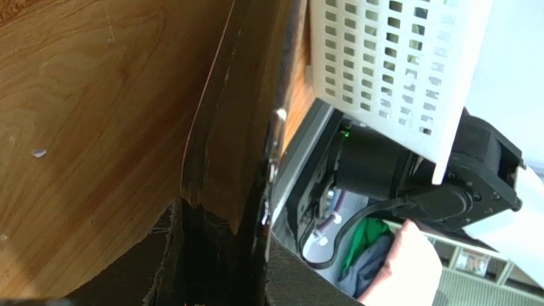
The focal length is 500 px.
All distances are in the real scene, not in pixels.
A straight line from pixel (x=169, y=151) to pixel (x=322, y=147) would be 241 mm long.
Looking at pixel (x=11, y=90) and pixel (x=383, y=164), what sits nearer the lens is pixel (x=11, y=90).
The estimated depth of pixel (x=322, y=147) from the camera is 436 mm.
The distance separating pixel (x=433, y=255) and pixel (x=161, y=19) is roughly 778 mm.
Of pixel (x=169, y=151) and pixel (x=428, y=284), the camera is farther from pixel (x=428, y=284).
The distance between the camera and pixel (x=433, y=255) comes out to 863 mm.
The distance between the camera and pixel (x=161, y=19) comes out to 182 mm.
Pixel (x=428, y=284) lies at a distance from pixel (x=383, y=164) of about 487 mm.
